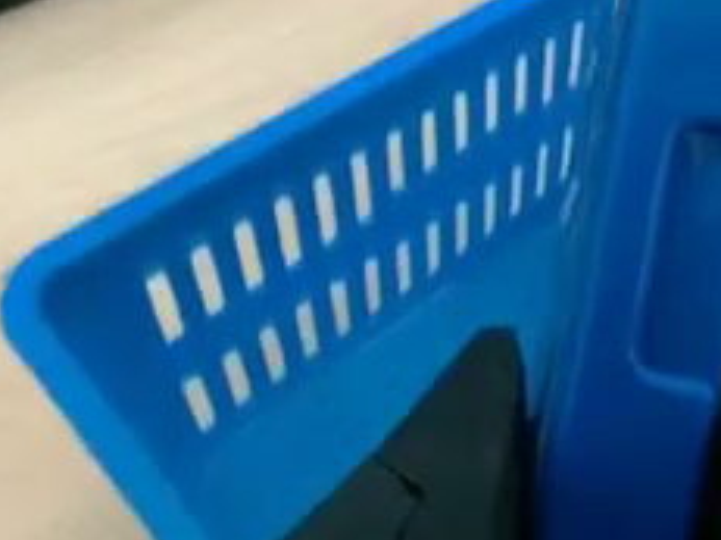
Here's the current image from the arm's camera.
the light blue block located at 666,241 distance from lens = 8.2 cm.
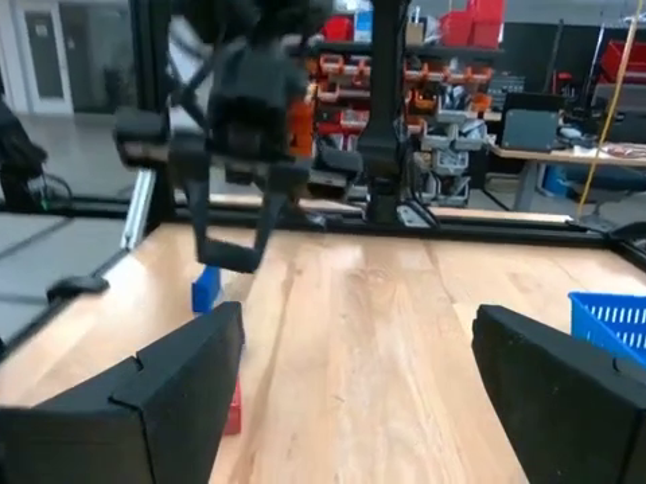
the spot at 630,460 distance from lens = 5.9 cm.
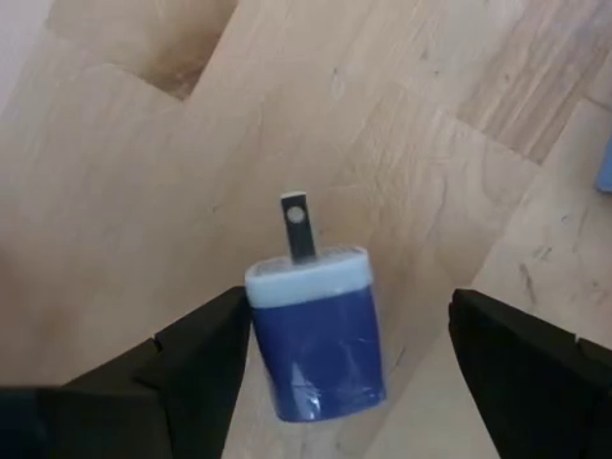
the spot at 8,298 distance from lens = 12.7 cm.
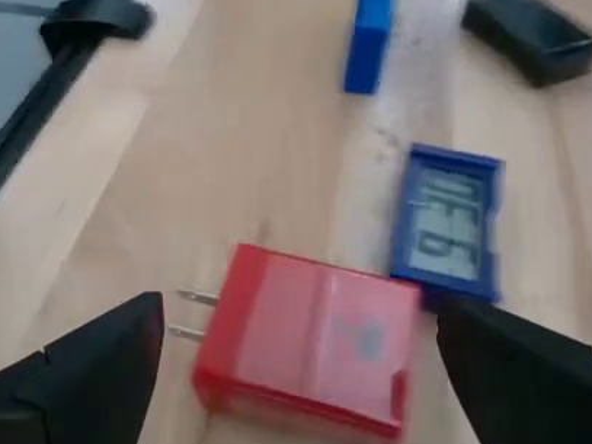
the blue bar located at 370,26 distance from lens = 20.7 cm.
